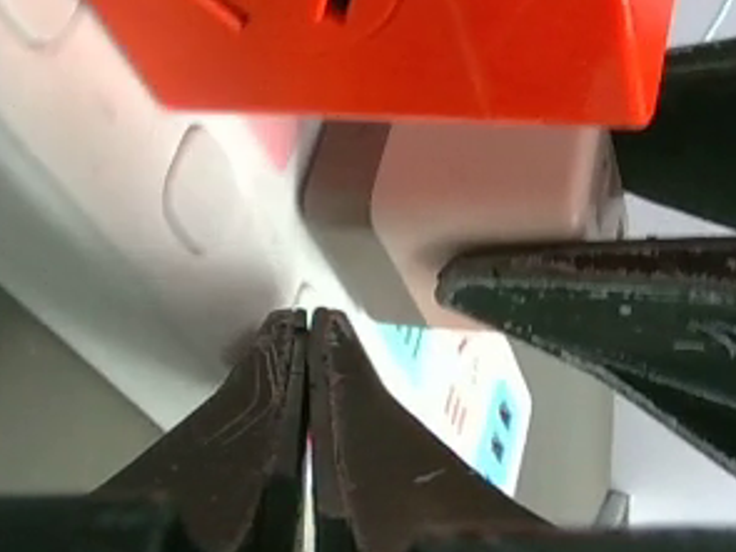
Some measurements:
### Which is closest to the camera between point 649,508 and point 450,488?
point 450,488

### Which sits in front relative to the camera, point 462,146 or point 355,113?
point 355,113

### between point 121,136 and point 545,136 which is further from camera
point 545,136

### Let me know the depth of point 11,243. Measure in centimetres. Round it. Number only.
12

